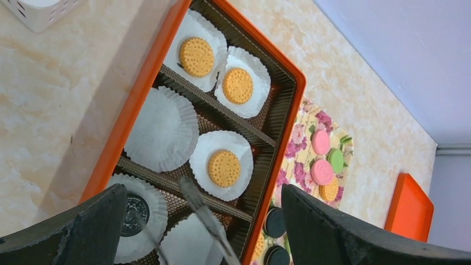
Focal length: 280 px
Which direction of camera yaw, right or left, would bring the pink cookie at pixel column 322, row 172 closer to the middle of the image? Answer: right
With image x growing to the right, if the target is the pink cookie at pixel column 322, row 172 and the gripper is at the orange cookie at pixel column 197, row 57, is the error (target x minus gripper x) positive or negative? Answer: positive
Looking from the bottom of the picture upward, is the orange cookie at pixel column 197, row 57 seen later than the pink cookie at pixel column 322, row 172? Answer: yes
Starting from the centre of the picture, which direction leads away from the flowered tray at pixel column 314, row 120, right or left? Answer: left
